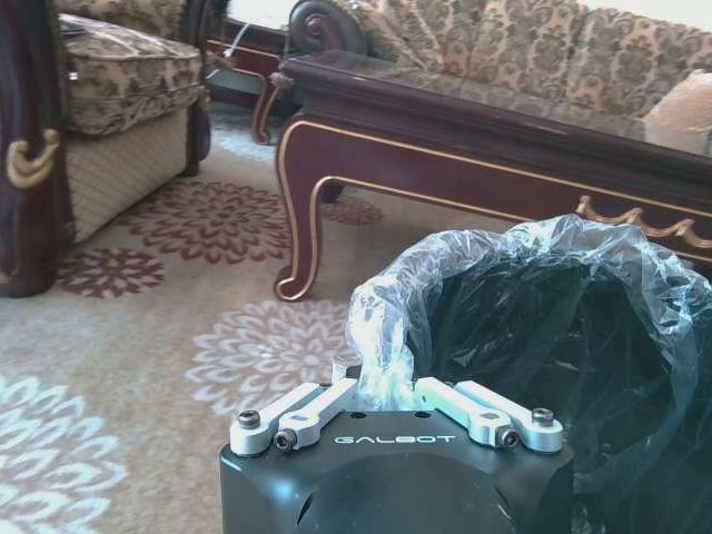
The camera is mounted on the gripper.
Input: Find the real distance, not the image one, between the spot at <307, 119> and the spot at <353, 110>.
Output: 87 mm.
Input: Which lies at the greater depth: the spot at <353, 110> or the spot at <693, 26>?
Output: The spot at <693, 26>.
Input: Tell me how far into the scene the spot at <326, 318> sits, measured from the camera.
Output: 982 mm.
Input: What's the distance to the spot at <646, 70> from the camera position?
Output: 2213 mm.
